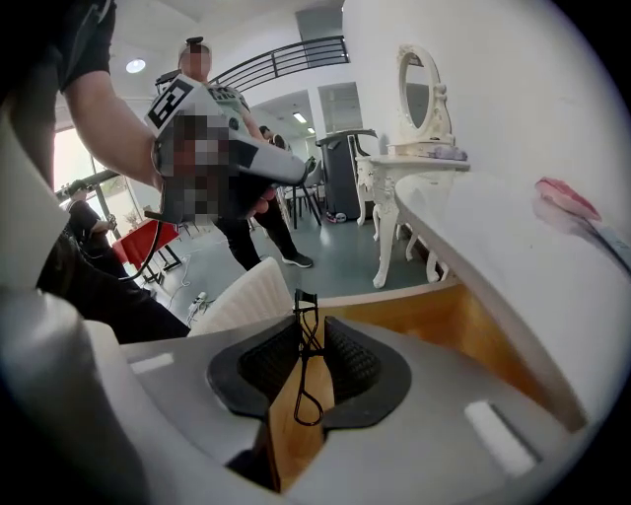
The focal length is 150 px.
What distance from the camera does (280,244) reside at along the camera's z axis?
1182 millimetres

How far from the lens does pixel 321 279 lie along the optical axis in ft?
3.699

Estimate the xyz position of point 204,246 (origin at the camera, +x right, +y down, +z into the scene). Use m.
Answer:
(-1.720, -0.028, 2.016)

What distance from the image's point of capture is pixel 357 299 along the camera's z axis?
19.1cm

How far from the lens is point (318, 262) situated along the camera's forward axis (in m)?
1.297

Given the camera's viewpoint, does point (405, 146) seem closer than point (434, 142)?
No

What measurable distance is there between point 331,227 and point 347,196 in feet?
1.376

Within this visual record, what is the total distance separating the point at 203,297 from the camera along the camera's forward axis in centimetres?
109.6

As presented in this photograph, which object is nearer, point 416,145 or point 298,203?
point 416,145

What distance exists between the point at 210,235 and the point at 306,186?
6.365 ft

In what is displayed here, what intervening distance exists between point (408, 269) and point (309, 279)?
0.773 meters

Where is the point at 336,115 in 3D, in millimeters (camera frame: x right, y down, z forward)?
(651, -3919, 3535)

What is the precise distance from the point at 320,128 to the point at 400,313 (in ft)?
11.216

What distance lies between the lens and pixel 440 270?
0.823 metres

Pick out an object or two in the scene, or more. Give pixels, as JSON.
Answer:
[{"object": "black wire eyelash curler", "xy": [305, 330]}]

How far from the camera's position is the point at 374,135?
1347 millimetres

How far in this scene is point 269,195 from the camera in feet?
0.520

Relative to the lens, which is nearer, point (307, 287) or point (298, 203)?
point (307, 287)
